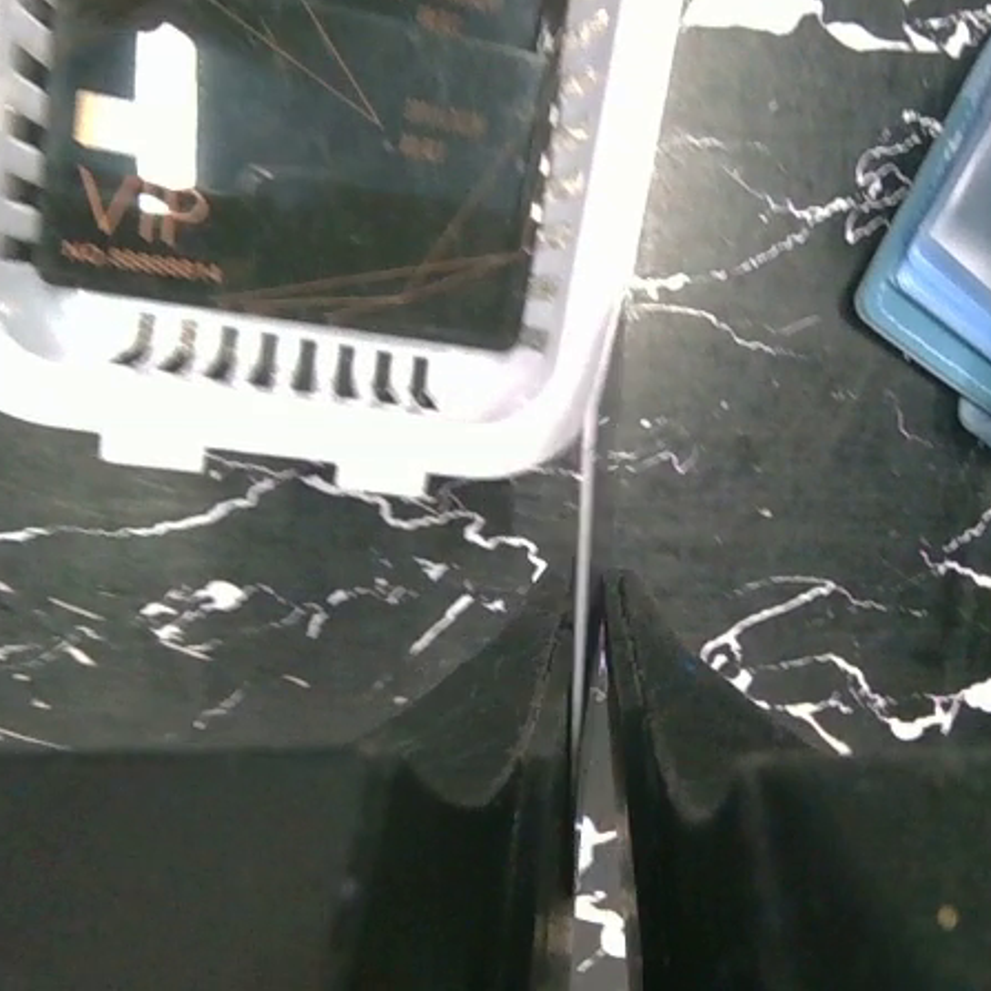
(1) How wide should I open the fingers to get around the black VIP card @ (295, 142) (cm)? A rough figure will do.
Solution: Looks like 6 cm.
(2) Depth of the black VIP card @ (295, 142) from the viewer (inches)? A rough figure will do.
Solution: The depth is 7 in.
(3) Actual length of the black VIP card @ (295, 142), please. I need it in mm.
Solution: It's 84 mm long.
